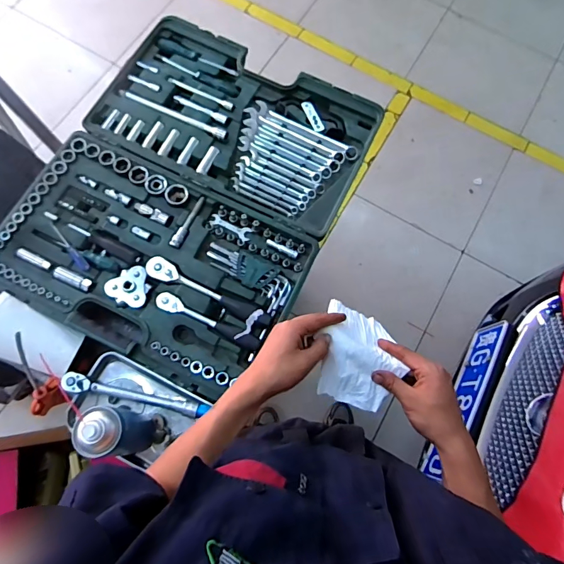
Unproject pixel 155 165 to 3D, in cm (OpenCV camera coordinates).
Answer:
(-24.8, -22.7, 78.6)

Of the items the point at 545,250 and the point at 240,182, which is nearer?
the point at 240,182

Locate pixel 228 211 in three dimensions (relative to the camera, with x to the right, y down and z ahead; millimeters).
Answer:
(-104, -136, 778)

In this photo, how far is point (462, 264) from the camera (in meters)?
1.733

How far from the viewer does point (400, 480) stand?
1.362 feet

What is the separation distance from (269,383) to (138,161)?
54.7cm

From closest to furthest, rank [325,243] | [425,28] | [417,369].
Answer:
[417,369] < [325,243] < [425,28]

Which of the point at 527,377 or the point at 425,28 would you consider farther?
the point at 425,28

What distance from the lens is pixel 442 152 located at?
1.824 m

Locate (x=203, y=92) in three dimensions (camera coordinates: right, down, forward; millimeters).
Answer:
(-167, -401, 851)

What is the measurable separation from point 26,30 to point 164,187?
1881 mm

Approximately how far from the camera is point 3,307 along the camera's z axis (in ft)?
2.199

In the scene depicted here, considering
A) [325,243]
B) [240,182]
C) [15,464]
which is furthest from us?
[325,243]

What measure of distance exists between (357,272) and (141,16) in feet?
5.735

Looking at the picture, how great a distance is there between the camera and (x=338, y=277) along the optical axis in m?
1.690

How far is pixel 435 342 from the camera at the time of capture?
63.75 inches

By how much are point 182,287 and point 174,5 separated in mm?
1914

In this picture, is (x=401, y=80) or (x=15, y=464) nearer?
(x=15, y=464)

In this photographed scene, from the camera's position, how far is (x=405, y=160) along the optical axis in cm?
182.6

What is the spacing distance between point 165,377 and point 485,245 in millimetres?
1581

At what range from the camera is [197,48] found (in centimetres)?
88.8

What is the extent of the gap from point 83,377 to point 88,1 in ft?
7.230

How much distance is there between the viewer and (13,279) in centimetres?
71.4
